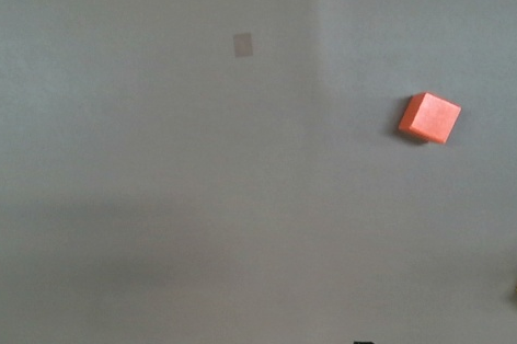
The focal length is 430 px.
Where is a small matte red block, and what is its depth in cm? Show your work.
Position in the image: (429, 117)
Edge pixels: (408, 107), (451, 128)
Size in pixels = √((451 − 408)² + (128 − 107)²) = 48 px
Real size ≈ 5.9 cm
Distance = focal length × real size / size in pixels = 430 × 5.9 / 48 = 52.9 cm
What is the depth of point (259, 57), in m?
0.554
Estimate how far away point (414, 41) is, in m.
0.549
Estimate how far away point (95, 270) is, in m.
0.604
